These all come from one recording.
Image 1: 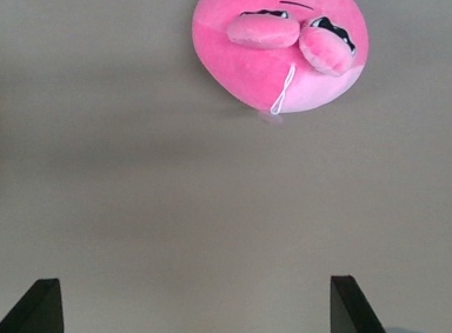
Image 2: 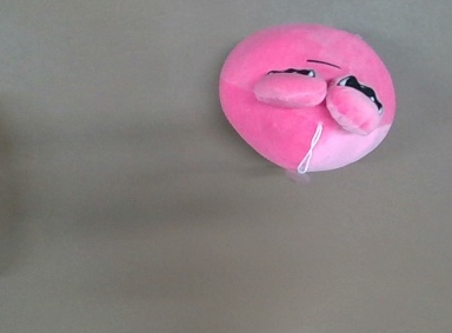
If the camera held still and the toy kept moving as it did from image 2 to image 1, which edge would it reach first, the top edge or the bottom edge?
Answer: The top edge.
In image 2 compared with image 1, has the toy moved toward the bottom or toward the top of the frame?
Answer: Toward the bottom.
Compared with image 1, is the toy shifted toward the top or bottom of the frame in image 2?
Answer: Bottom.
